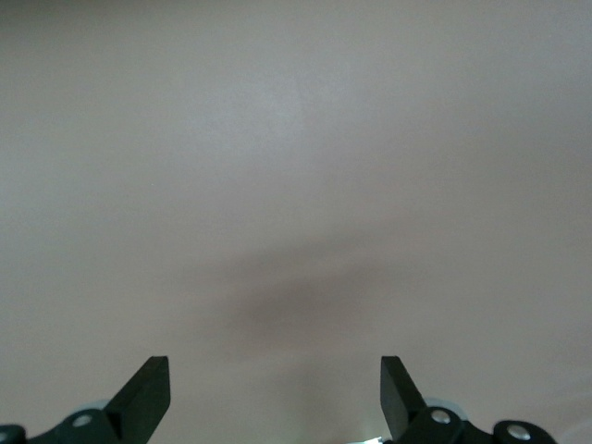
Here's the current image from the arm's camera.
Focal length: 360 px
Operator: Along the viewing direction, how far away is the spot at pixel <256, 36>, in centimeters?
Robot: 55.7 cm.
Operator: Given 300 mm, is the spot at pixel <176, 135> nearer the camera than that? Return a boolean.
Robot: False
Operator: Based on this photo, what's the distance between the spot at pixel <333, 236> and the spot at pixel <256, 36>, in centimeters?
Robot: 34.4 cm.
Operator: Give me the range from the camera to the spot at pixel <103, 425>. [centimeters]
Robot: 10.2 cm.
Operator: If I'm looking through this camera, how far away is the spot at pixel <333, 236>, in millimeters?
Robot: 619 mm.
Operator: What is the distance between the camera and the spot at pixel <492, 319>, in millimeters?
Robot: 656 mm.
